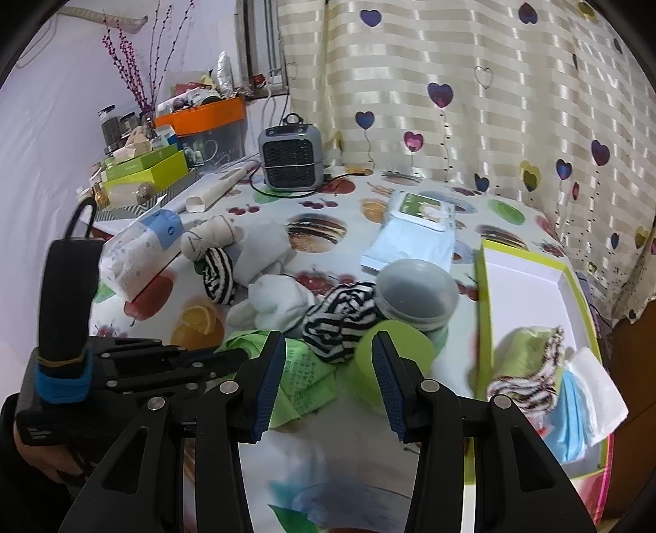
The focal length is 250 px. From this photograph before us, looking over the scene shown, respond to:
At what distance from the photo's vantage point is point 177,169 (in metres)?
0.560

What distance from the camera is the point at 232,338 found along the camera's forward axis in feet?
0.633

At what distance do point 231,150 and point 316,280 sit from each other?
0.654 m

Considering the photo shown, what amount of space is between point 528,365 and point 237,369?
21.4 cm

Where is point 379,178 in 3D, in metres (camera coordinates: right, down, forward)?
(0.119, -0.216, 0.526)

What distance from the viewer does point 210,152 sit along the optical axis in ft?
2.100

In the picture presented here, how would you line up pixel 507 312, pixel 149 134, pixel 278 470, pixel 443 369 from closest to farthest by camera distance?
pixel 278 470
pixel 443 369
pixel 507 312
pixel 149 134

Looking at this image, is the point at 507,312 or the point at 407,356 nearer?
the point at 407,356

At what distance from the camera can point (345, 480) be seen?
0.134 meters

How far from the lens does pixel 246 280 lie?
258 millimetres

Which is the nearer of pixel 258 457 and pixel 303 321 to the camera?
pixel 258 457

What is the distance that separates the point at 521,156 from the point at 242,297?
2.153 feet

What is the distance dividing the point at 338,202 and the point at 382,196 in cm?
8.6

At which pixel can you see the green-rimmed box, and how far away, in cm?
(533, 287), 25.2 cm

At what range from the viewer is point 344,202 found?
0.434 meters

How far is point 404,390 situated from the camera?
77mm

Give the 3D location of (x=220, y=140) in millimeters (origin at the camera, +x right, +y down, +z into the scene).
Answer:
(-323, -410, 644)

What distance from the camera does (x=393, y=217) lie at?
0.832 ft

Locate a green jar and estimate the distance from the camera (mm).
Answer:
(411, 343), 151 mm

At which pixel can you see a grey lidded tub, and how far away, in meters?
[415, 292], 0.186 meters
